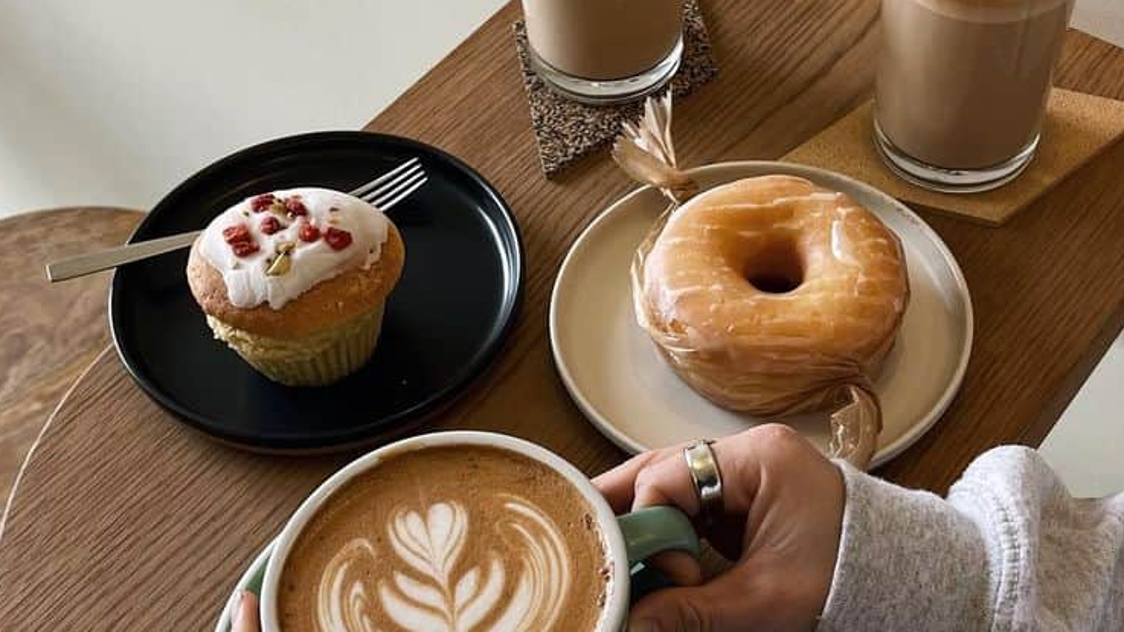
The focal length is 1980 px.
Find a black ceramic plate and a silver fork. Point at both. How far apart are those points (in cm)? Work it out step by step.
Black ceramic plate: pixel (412, 328), depth ≈ 75.5 cm
Silver fork: pixel (180, 241), depth ≈ 76.9 cm
Offset in the image plane ≈ 9.8 cm
Depth offset = 76.9 - 75.5 = 1.4 cm
Straight-line distance = √(offset in the image plane² + depth offset²) = √(9.8² + 1.4²) = 9.9 cm
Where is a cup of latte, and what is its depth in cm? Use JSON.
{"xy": [456, 599], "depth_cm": 60.7}
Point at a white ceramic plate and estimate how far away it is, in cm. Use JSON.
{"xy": [676, 406], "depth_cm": 71.5}
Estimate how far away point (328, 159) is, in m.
0.809
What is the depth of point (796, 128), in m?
0.809
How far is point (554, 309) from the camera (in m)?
0.735
